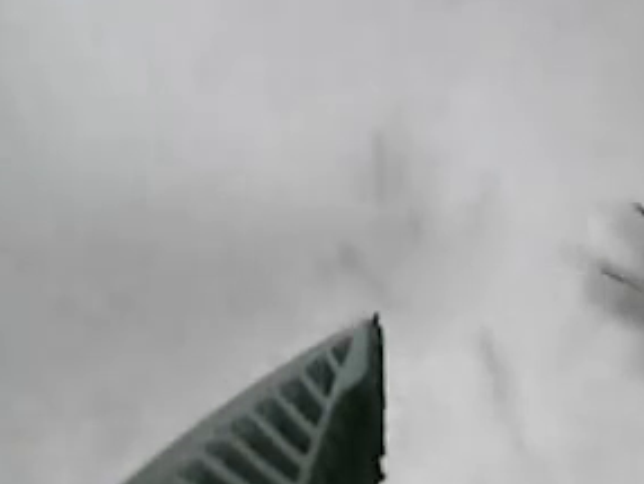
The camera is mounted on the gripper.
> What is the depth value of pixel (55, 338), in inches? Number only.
7.5
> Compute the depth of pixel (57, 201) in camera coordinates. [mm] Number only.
184
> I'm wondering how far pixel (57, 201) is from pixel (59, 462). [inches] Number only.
1.9
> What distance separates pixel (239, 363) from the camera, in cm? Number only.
18.5
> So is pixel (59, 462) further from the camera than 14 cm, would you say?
yes
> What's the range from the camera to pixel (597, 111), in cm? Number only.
15.9
